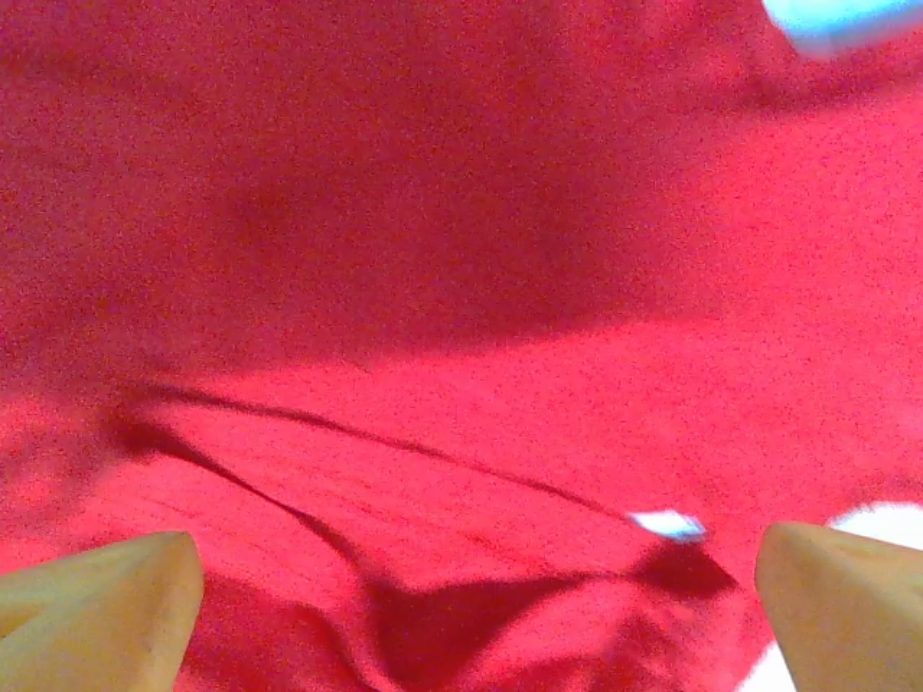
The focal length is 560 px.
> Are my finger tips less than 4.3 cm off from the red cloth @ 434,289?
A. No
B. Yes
A. No
